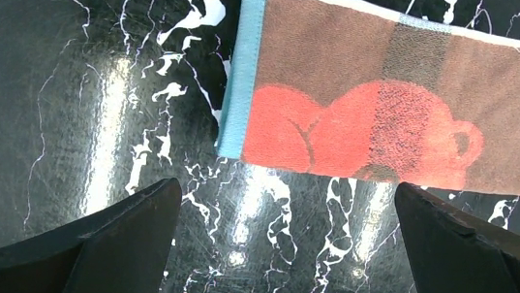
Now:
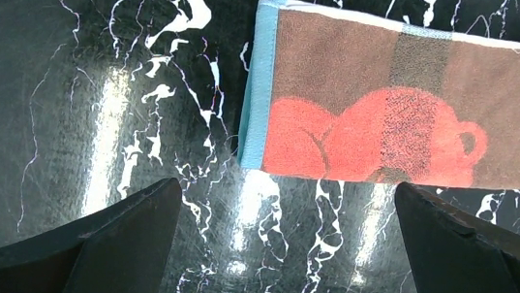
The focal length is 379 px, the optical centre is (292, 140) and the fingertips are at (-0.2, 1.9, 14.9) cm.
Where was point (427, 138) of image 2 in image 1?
[419, 136]
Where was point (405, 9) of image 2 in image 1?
[424, 9]
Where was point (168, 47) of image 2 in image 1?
[180, 44]
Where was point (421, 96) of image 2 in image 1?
[415, 91]
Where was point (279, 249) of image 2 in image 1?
[288, 252]
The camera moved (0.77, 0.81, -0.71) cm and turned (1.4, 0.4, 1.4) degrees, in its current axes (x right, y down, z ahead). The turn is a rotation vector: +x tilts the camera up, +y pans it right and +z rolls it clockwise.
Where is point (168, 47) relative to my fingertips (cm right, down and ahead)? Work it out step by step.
Same point in image 1: (180, 44)
Lens distortion: small
Without the rotation = (180, 44) rotated by (-1.4, -0.4, -1.4) degrees = (176, 56)
Disparity in y = 56 − 47 = 9 px, too small to triangulate
Estimated depth ≈ 25.6 cm
Right of the camera = (x − centre x) × depth / focal length = (168 − 292) × 25.6 / 379 = -8.4 cm
Down from the camera = (y − centre y) × depth / focal length = (47 − 140) × 25.6 / 379 = -6.3 cm
From the fingertips = (right, down, depth) − fingertips = (-8.4, -6.3, 25.6) − (-0.2, 1.9, 14.9) = (-8.2, -8.2, 10.7) cm
Is that point where the fingertips would close? no
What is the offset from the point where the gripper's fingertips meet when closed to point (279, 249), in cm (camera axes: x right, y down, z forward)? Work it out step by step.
Same point in image 1: (288, 252)
Lens distortion: small
Without the rotation = (288, 252) rotated by (-1.4, -0.4, -1.4) degrees = (288, 262)
Disparity in y = 262 − 249 = 13 px
Pixels from centre = 262 − 140 = 122 px
Depth = (focal length × move down − pixels from centre × move ahead) / disparity = (379 × 0.81 − 122 × (-0.71)) / 13 = (306.99 − (-86.62)) / 13 = 393.61 / 13 = 30.3 cm
Right of the camera = (x − centre x) × depth / focal length = (279 − 292) × 30.3 / 379 = -1.0 cm
Down from the camera = (y − centre y) × depth / focal length = (249 − 140) × 30.3 / 379 = 8.7 cm
From the fingertips = (right, down, depth) − fingertips = (-1.0, 8.7, 30.3) − (-0.2, 1.9, 14.9) = (-0.8, 6.8, 15.4) cm
Is that point where the fingertips would close? no
